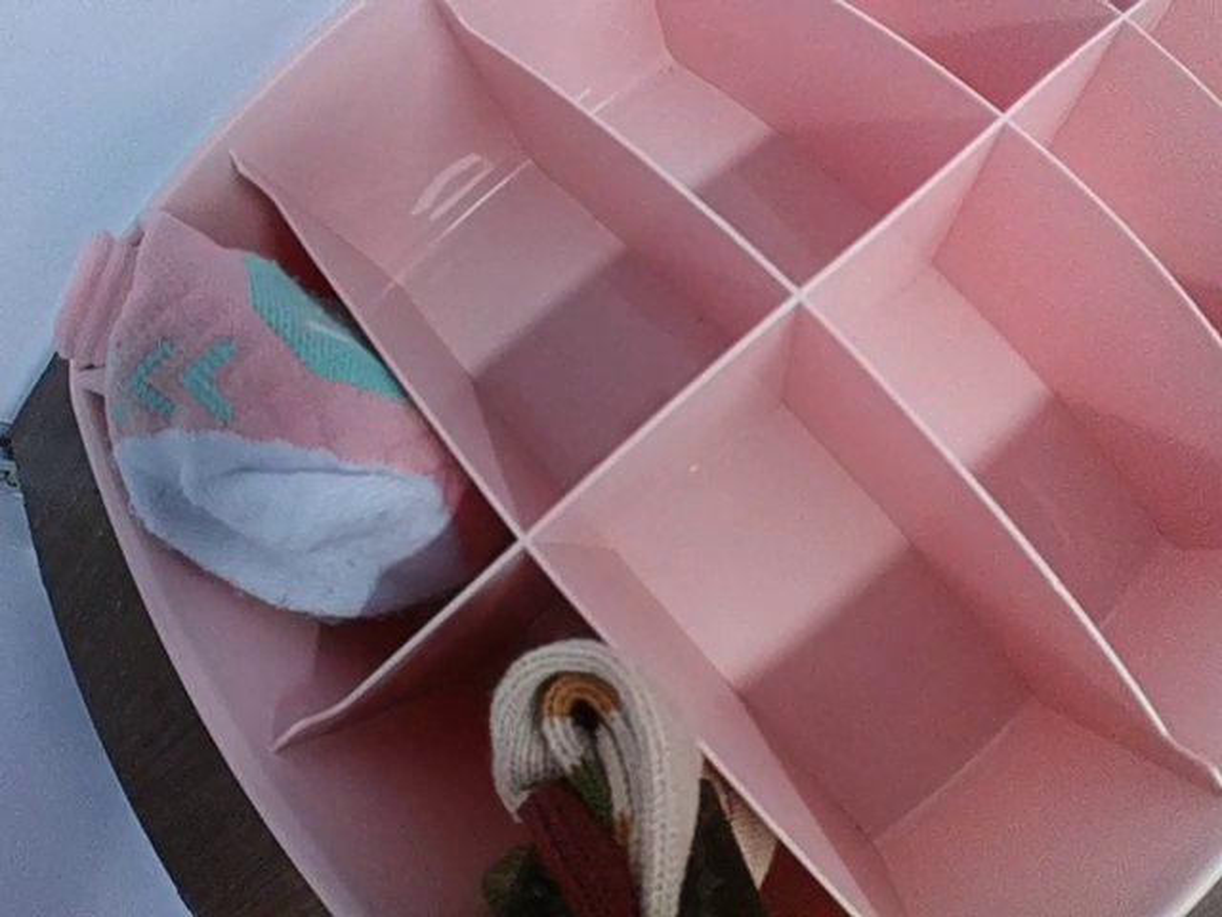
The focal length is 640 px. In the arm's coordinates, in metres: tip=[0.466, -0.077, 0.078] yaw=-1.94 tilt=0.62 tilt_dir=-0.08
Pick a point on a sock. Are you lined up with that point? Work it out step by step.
Sock: at (277, 457)
Where the gripper would land, going straight down: (634, 810)
Gap right in the picture ≈ -0.057 m
Gap up in the picture ≈ 0.056 m
Picture right, in the arm's axes = (cos(yaw), sin(yaw)) = (cos(-1.94), sin(-1.94)) = (-0.361, -0.933)
Picture up, in the arm's axes = (-sin(yaw), cos(yaw)) = (0.933, -0.361)
Move = gap right · picture right + gap up · picture up = -0.057 · (-0.361, -0.933) + 0.056 · (0.933, -0.361) = (0.073, 0.033) m
Goal = tip + move = (0.466, -0.077) + (0.073, 0.033) = (0.539, -0.044) m
Length of the move = √(0.073² + 0.033²) = 0.080 m
Lined up (within 0.02 m)? 0.080 ≥ 0.02, so no
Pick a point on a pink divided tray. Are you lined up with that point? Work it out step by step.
Pink divided tray: at (804, 314)
Where the gripper would land, going straight down: (634, 810)
Gap right in the picture ≈ 0.028 m
Gap up in the picture ≈ 0.080 m
Picture right, in the arm's axes = (cos(yaw), sin(yaw)) = (cos(-1.94), sin(-1.94)) = (-0.361, -0.933)
Picture up, in the arm's axes = (-sin(yaw), cos(yaw)) = (0.933, -0.361)
Move = gap right · picture right + gap up · picture up = 0.028 · (-0.361, -0.933) + 0.080 · (0.933, -0.361) = (0.065, -0.055) m
Goal = tip + move = (0.466, -0.077) + (0.065, -0.055) = (0.531, -0.132) m
Length of the move = √(0.065² + (-0.055)²) = 0.085 m
Lined up (within 0.02 m)? 0.085 ≥ 0.02, so no
